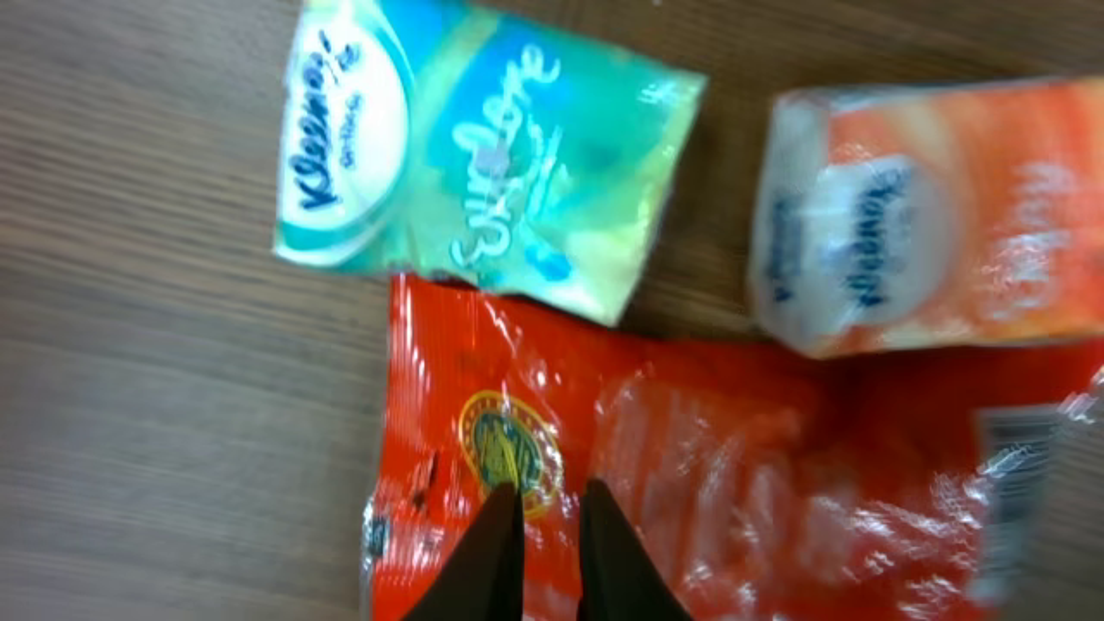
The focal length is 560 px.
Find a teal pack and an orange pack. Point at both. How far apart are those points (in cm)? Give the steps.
Teal pack: pixel (485, 130), depth ~ 10.6 cm
Orange pack: pixel (928, 221), depth ~ 11.2 cm
Offset across the image ~ 9.0 cm
Depth offset = 11.2 - 10.6 = 0.6 cm
Straight-line distance = sqrt(offset across the image**2 + depth offset**2) = sqrt(9.0**2 + 0.6**2) = 9.0 cm
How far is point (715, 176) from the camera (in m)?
0.138
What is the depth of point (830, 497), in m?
0.125
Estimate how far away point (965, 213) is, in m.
0.111
